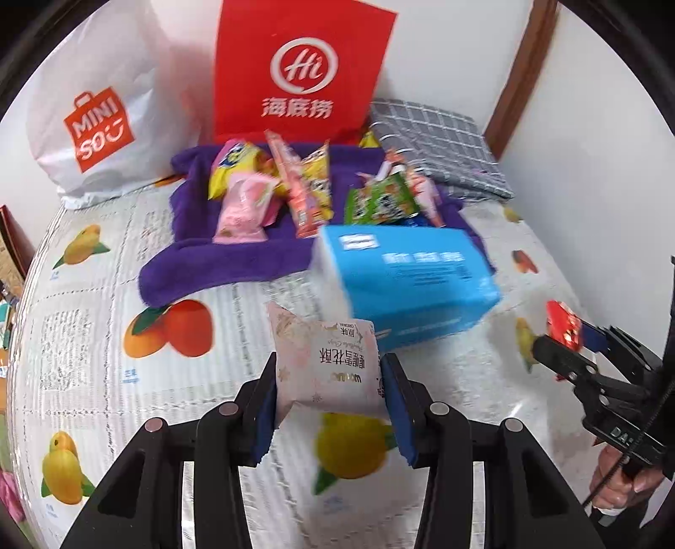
Along the camera's viewing axis, the point at (406, 393) is 8 cm out.
The camera's distance to the point at (411, 255) comes out to 19 cm.
Measured from the camera, the point at (272, 282) is 22 cm away.
The photo places the point at (180, 267) at a depth of 18 cm.
The camera is separated from the point at (225, 110) by 25 cm.
Between the point at (527, 197) and the point at (374, 379), the lens is nearest to the point at (374, 379).
